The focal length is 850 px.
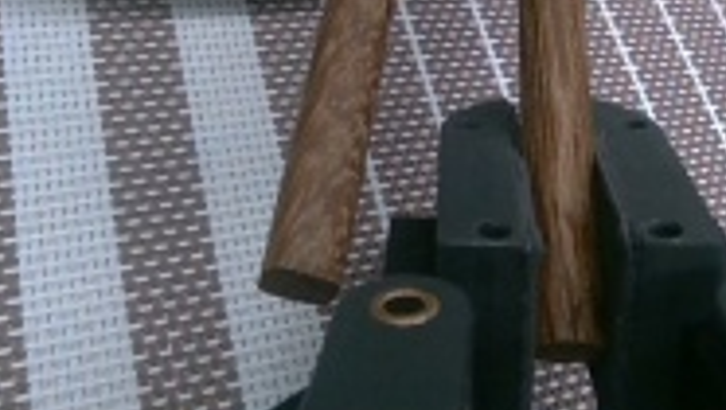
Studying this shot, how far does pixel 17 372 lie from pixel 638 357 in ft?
0.227

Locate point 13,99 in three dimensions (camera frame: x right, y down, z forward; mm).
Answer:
(-45, -14, 115)

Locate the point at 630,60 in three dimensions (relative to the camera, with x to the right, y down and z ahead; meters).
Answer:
(0.047, -0.025, 0.143)

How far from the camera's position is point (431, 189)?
0.122 metres

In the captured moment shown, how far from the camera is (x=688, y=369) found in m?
0.073

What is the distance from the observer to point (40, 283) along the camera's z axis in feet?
0.350

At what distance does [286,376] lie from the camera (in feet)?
0.356

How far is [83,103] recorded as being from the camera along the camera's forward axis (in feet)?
0.385

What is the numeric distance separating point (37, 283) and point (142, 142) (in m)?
0.022

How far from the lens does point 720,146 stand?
14.0cm

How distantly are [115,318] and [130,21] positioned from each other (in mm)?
43

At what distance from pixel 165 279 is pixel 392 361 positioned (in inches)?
2.10

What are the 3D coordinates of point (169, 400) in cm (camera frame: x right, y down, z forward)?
(-2.2, 2.2, 10.4)

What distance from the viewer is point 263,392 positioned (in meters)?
0.107

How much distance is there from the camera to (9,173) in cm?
11.1

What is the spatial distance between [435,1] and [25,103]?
0.210 ft

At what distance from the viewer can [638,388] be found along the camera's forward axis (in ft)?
0.244
